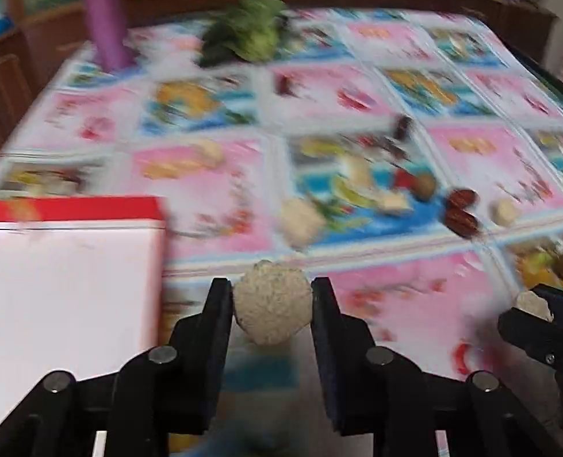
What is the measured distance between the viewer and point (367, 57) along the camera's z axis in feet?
1.46

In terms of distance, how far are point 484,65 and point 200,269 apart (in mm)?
528

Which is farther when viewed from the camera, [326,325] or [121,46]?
[121,46]

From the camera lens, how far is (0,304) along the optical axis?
0.19 m

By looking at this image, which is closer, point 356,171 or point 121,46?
point 356,171

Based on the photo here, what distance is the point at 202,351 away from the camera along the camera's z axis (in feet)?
0.27

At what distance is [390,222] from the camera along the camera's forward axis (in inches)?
9.91

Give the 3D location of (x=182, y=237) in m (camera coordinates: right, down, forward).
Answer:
(-0.071, 0.007, 0.245)

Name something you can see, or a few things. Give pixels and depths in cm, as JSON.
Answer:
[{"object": "red box", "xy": [41, 211], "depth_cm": 22.2}, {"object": "rough beige ball", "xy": [272, 311], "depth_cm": 11.5}, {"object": "purple bottle", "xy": [102, 0], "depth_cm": 35.6}, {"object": "table", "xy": [473, 149], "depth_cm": 31.0}]

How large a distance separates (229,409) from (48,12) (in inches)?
56.89

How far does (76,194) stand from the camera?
27.4 cm

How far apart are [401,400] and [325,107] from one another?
0.33 meters

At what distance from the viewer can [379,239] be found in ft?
0.79

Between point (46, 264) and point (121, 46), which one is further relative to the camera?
point (121, 46)

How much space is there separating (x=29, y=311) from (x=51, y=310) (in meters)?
0.02

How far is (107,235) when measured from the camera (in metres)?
0.24

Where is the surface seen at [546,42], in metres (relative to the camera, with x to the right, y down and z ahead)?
(1.315, -0.864, 1.180)

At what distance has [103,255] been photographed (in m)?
0.23
